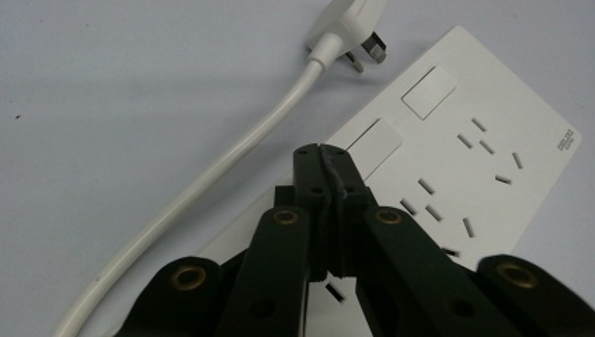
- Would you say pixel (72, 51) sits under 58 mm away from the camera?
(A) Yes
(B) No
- (B) No
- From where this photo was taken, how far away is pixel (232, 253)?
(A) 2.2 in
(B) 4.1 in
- (B) 4.1 in
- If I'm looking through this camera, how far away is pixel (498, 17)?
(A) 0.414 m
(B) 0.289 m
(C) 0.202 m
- (C) 0.202 m
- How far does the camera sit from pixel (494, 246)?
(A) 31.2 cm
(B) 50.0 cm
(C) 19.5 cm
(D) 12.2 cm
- (D) 12.2 cm
